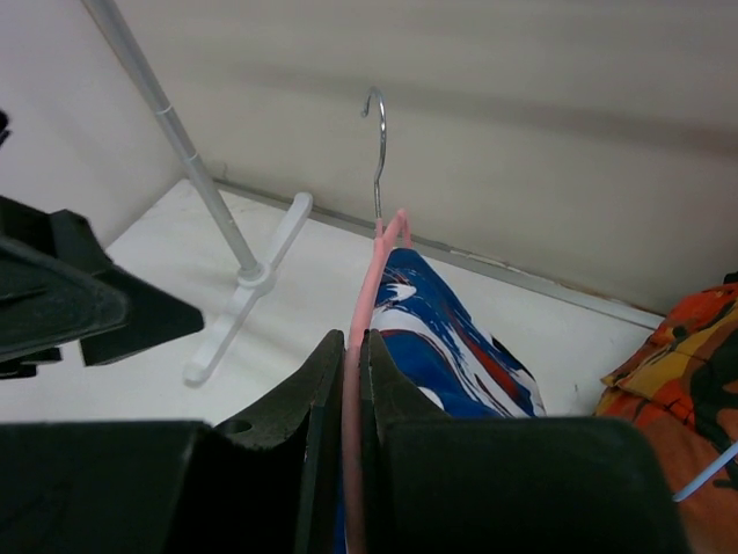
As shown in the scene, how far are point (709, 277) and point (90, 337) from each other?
2.011ft

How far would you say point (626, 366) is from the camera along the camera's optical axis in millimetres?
468

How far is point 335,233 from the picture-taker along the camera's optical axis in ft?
2.546

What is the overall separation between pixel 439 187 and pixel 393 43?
0.659ft

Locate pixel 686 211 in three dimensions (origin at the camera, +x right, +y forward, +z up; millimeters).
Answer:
(335, 476, 69)

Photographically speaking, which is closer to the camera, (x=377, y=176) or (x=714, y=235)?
(x=714, y=235)

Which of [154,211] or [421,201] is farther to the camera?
[154,211]

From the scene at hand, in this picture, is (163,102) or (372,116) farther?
(372,116)

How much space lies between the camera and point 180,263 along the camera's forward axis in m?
0.798

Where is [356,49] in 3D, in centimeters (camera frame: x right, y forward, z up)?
(-1.5, 53.8, 26.8)

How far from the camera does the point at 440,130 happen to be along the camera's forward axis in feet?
1.851

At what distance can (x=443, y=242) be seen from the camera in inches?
28.52

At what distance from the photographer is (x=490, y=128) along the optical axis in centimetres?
52.5

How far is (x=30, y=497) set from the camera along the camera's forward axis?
0.031 metres

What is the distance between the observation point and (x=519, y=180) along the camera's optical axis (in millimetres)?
560

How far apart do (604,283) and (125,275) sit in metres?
0.576

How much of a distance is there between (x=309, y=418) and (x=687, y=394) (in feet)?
1.064
